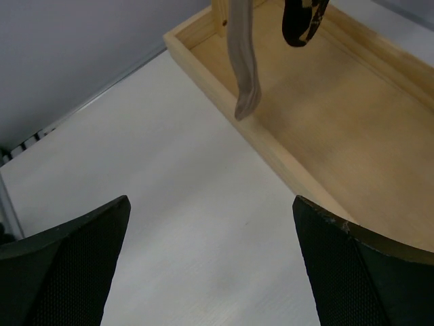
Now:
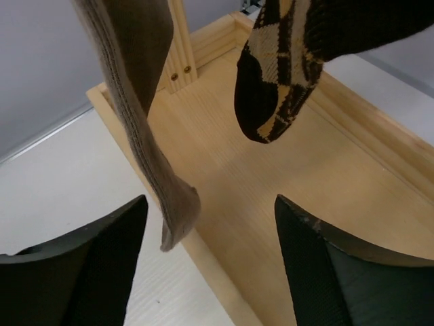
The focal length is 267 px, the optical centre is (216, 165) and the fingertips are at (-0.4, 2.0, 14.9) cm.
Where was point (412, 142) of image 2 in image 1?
[400, 55]
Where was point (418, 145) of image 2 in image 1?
[404, 57]
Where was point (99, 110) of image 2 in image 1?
[171, 50]
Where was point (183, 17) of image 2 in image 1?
out of view
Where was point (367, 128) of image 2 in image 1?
[370, 49]
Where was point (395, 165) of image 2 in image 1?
[390, 76]
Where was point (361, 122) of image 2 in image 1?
[365, 45]
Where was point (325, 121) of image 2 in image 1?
[339, 50]
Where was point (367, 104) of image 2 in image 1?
[369, 30]
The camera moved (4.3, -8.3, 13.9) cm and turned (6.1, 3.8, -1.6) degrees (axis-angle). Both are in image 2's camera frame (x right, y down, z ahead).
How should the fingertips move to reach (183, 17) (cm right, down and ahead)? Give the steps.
Match in image 1: out of view, so can't triangulate
Depth by eye ≈ 29.7 cm
Right of the camera ≈ -3.8 cm
Down from the camera ≈ -16.6 cm
From the fingertips = (right, down, depth) - fingertips = (-3.8, -16.6, 29.7) - (-0.4, 2.0, 14.9) = (-3.4, -18.6, 14.8) cm
Between the fingers? no
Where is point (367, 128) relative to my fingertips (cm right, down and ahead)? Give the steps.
Match in image 1: (370, 49)
Lens distortion: small
With the camera's turn undone = (370, 49) rotated by (-6.1, -3.8, 1.6) degrees = (345, 88)
Disparity in y = 88 - 128 = -40 px
Pixels from centre = 88 - 165 = -77 px
Depth = (focal length * move down - pixels from centre * move ahead) / disparity = (267 * (-8.3) - (-77) * 13.9) / (-40) = (-2216.1 - (-1070.3)) / (-40) = -1145.8 / (-40) = 28.6 cm
Right of the camera ≈ 16.4 cm
Down from the camera ≈ -4.1 cm
From the fingertips = (right, down, depth) - fingertips = (16.4, -4.1, 28.6) - (-0.4, 2.0, 14.9) = (16.8, -6.1, 13.7) cm
Between the fingers? no
